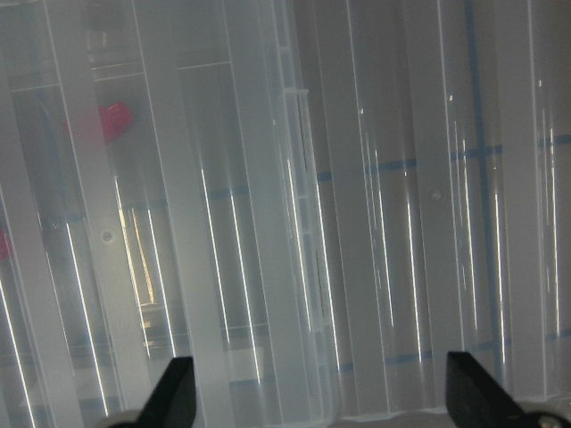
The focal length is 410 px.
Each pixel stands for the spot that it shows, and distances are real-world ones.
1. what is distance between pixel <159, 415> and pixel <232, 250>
37.9 centimetres
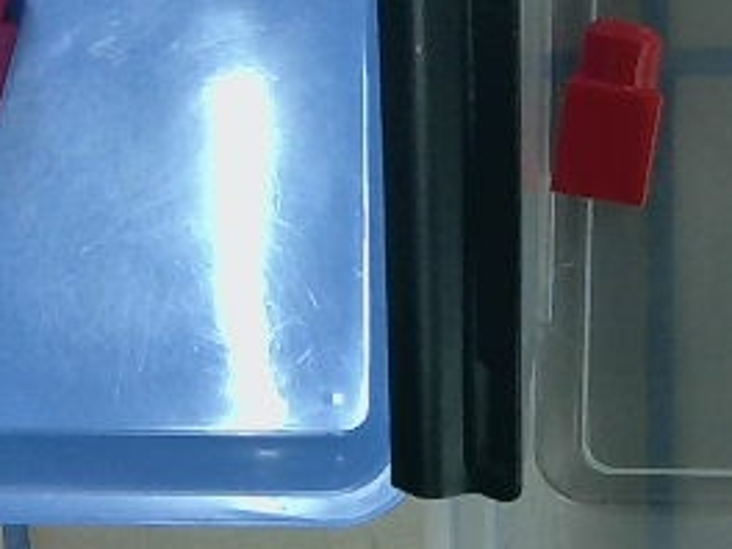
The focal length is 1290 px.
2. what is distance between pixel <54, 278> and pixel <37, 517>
8.3 centimetres
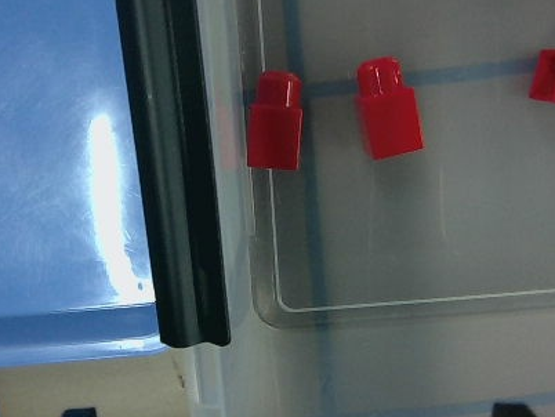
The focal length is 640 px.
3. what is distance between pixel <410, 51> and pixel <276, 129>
10.4 centimetres
